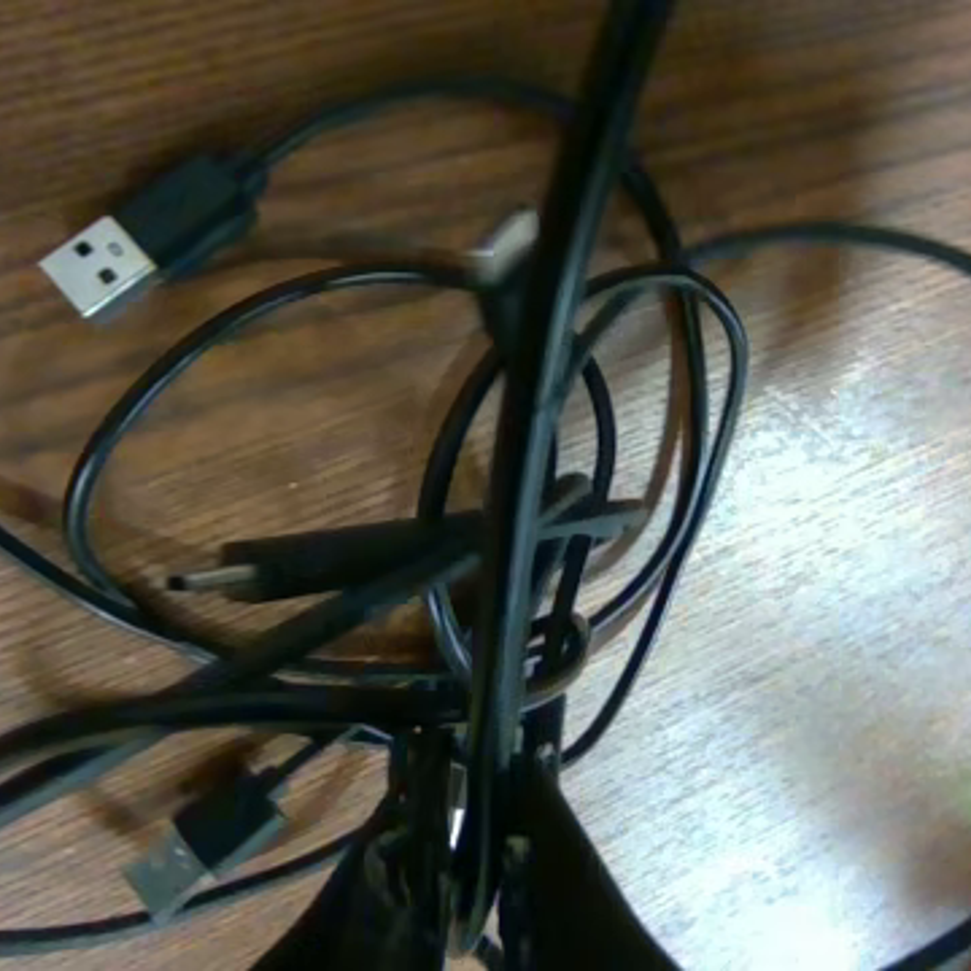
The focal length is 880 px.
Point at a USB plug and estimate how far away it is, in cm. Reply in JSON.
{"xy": [184, 217], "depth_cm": 12.8}
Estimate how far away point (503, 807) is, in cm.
8.2
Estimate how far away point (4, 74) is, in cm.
12.1
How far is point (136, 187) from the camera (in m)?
0.13
